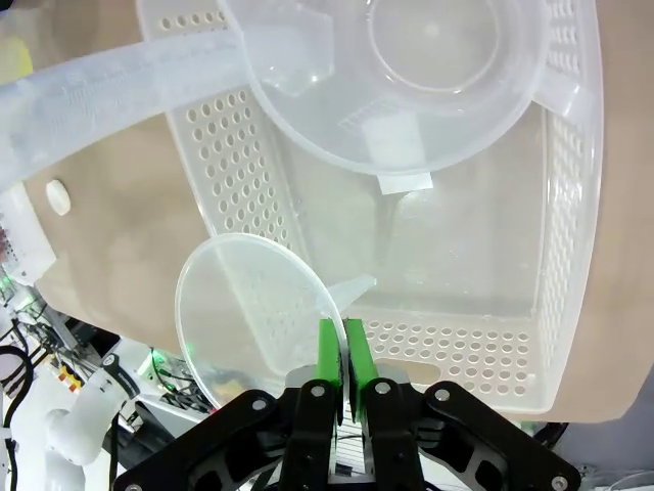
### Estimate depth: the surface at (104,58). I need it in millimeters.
Somewhere near 98 millimeters.

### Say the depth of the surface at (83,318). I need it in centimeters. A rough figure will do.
The camera is 68 centimeters from the surface at (83,318).

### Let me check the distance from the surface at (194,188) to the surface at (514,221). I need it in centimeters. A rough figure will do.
About 20 centimeters, straight-line.

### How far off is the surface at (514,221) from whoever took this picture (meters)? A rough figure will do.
It's 0.22 meters away.

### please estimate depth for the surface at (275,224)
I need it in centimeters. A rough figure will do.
27 centimeters.

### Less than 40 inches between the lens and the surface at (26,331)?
no

